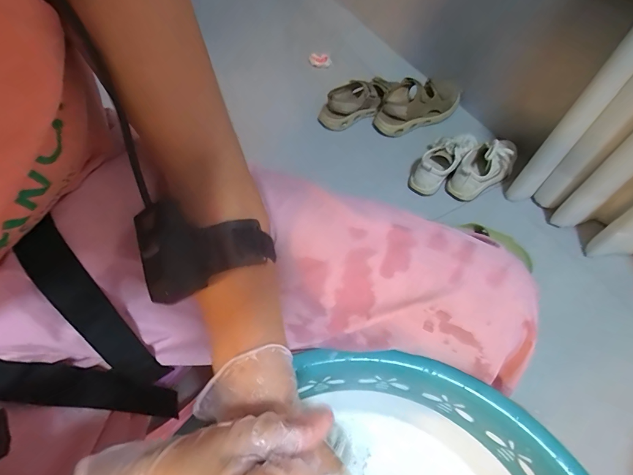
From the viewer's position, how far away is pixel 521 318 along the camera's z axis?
237 millimetres

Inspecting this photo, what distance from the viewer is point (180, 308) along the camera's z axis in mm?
337

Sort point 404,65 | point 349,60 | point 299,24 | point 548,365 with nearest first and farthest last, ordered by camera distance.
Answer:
1. point 548,365
2. point 404,65
3. point 349,60
4. point 299,24

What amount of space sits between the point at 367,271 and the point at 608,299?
2.489 feet

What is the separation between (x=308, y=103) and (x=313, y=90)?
0.056 meters

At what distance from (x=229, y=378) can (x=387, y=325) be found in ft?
0.388

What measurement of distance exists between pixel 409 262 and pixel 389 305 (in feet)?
0.113

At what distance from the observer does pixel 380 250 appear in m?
0.264

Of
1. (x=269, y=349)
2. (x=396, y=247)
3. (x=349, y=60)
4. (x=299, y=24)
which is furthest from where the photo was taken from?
(x=299, y=24)

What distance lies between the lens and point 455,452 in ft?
1.117

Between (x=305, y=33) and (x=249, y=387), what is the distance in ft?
4.862

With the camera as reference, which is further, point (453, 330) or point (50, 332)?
point (50, 332)

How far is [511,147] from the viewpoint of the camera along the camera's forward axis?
2.670 ft

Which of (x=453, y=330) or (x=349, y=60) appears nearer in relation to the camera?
(x=453, y=330)

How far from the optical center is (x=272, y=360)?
0.233m

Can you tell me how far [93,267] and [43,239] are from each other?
0.129ft

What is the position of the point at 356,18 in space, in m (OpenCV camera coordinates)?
(0.139, -0.758, 1.192)

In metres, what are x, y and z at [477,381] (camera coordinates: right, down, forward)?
(0.133, 0.119, 0.286)

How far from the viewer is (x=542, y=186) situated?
83.0 cm

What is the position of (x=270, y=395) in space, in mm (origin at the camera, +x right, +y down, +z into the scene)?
(-29, 102, 223)

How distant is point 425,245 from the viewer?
0.258 m

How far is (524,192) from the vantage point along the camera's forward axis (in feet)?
2.789

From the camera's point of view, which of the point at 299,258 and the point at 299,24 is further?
the point at 299,24
